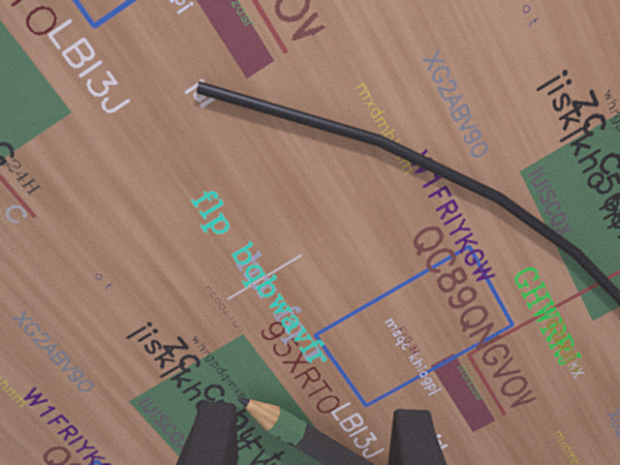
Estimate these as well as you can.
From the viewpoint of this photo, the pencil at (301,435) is 8.3 in away.
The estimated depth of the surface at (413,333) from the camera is 8.3 in.
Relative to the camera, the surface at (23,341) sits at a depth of 7.8 in.
